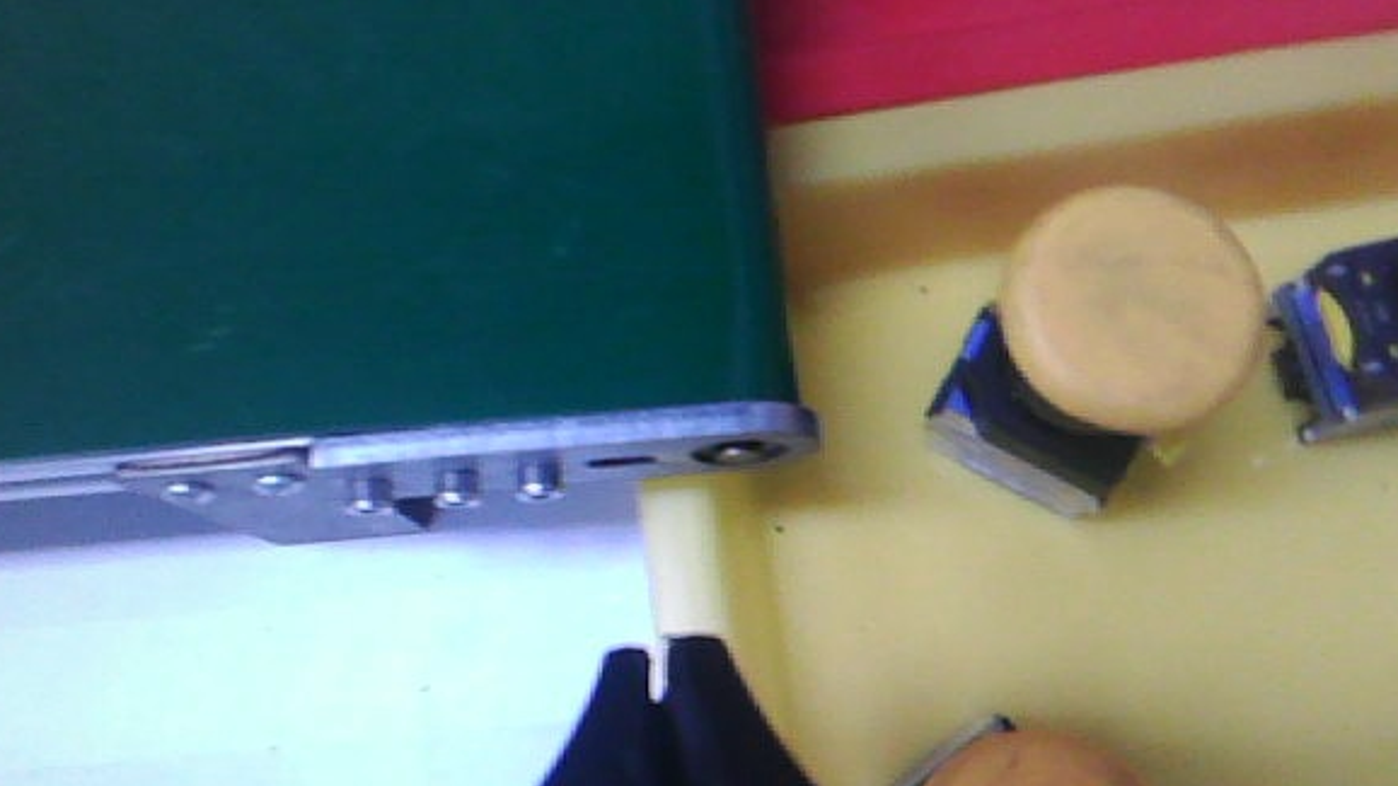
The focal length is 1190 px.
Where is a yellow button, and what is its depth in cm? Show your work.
Pixel: (1133, 296)
Endpoints: (1007, 279), (1260, 342)
Apparent span = √((1260 − 1007)² + (342 − 279)²) = 261 px
Actual span ≈ 3.7 cm
Depth = focal length × actual span ÷ apparent span = 1190 × 3.7 ÷ 261 = 16.9 cm
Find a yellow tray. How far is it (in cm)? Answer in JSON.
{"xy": [1229, 627], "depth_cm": 23.8}
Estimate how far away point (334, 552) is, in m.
0.258
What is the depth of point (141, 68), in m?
0.210
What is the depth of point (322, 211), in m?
0.201
